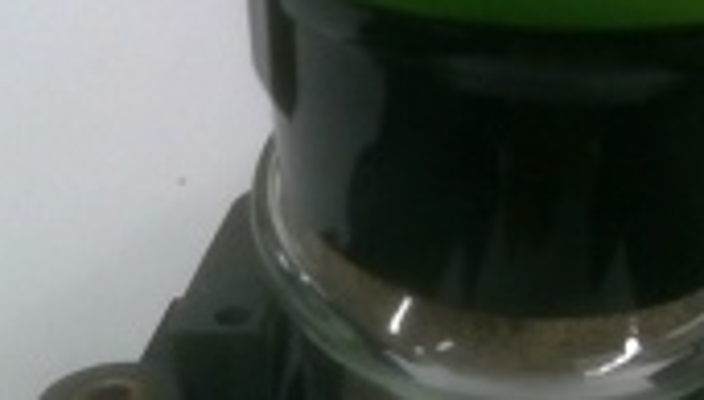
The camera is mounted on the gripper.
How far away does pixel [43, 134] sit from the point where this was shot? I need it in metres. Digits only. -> 0.248
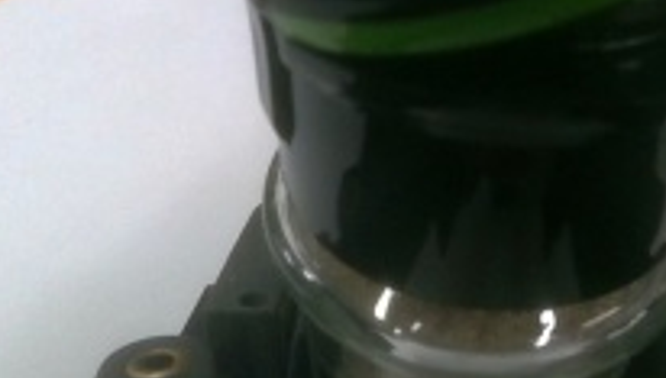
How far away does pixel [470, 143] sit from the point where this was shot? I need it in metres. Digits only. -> 0.046
